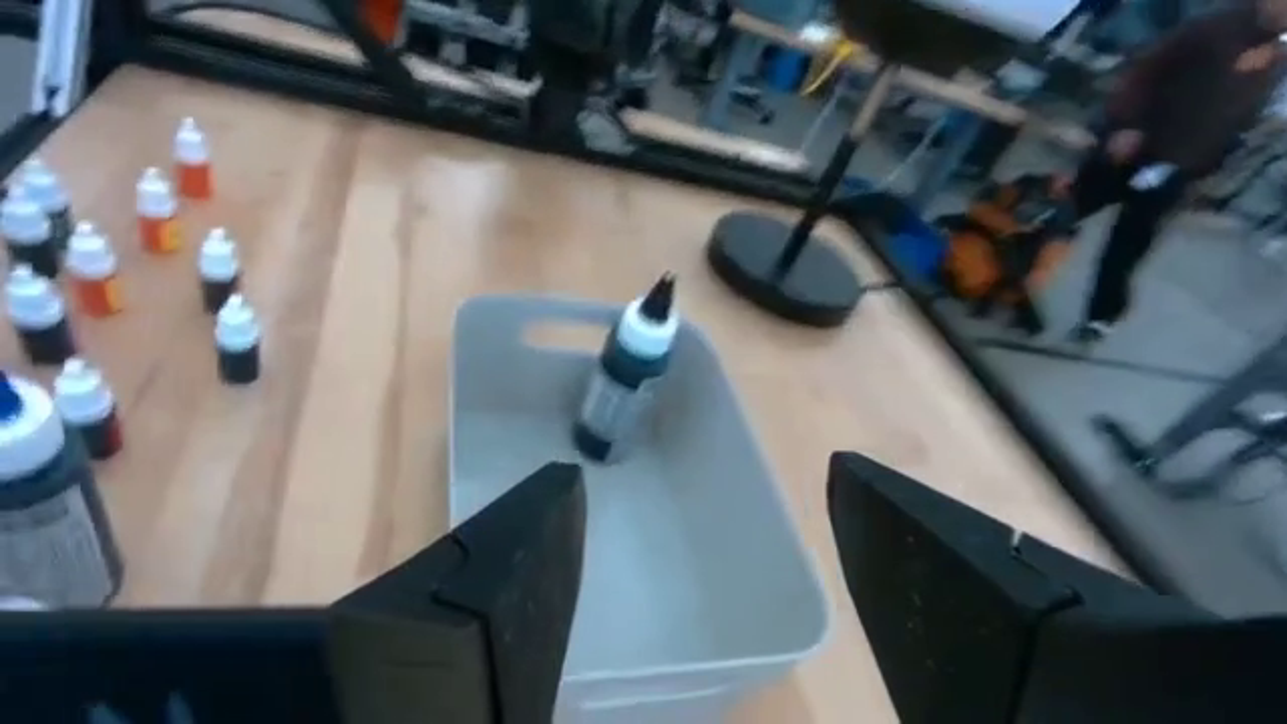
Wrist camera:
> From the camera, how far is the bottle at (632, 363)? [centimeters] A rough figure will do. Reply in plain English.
The camera is separated from the bottle at (632, 363) by 32 cm.
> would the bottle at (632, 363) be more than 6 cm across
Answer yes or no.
No
